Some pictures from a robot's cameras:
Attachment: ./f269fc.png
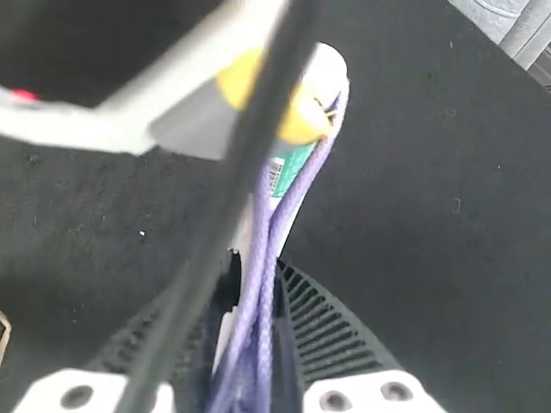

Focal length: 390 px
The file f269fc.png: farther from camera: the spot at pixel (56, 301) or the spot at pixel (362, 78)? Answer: The spot at pixel (362, 78)
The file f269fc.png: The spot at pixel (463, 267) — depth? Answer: 34.0 cm
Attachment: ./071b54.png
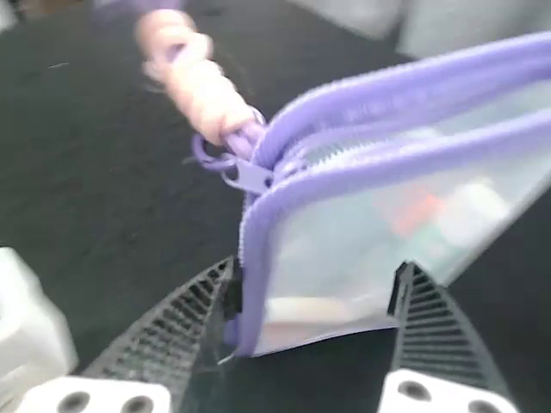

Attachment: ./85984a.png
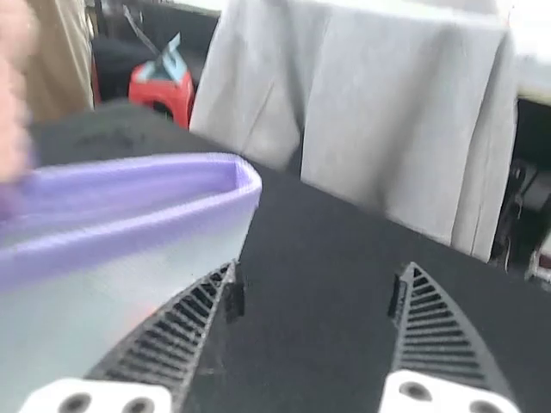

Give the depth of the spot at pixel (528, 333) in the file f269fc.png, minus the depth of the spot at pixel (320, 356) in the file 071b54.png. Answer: 6.1 cm
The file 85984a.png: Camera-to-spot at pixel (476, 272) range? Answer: 43.7 cm
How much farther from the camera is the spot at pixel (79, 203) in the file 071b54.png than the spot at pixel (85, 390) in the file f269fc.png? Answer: 29.3 cm
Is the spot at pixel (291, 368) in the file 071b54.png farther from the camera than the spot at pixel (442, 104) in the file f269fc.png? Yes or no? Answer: No
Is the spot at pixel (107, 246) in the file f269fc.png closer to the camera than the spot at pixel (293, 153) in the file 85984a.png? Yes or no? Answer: Yes
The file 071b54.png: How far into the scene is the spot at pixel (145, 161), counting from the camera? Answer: 40.3 cm
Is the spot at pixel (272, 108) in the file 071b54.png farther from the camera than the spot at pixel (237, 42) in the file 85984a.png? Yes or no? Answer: No
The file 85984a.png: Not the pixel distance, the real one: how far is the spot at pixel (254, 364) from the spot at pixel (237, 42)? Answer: 56.3 cm
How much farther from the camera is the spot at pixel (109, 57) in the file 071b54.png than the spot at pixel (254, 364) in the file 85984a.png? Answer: 20.7 cm
